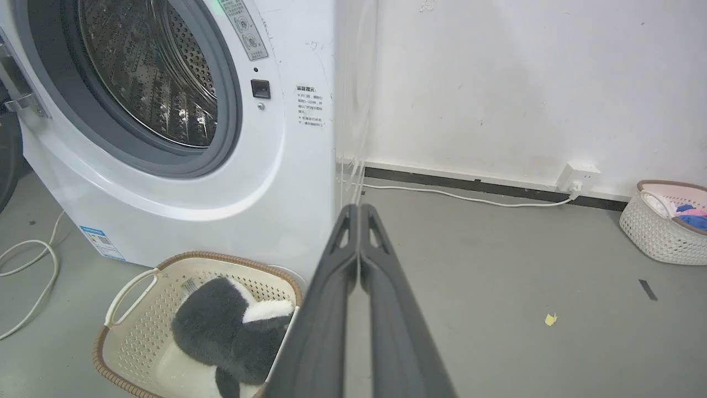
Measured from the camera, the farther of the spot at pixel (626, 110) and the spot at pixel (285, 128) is the spot at pixel (626, 110).
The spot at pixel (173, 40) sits 21.4 inches from the camera.
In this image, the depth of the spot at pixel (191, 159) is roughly 16.9 inches.
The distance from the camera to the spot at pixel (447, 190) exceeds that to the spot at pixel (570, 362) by 15.7 inches.
